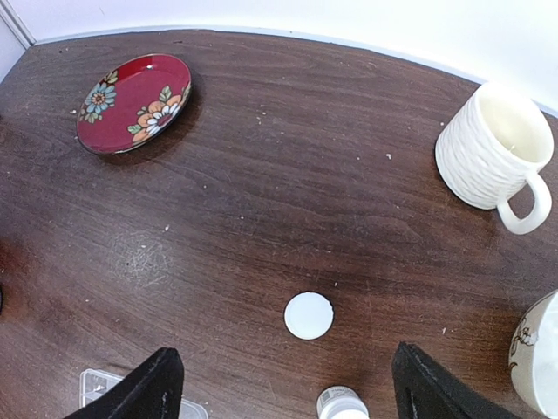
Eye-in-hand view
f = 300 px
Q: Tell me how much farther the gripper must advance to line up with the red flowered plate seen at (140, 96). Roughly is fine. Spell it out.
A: Eleven inches
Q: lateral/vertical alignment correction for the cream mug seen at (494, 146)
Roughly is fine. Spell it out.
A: Right six inches, up two inches
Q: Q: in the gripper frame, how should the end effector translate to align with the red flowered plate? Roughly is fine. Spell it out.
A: Left seven inches, up three inches
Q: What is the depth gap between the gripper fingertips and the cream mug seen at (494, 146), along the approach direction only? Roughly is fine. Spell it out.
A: Five inches
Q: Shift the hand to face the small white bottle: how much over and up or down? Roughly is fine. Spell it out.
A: Right one inch, down four inches
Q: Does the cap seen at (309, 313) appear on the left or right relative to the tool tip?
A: Right
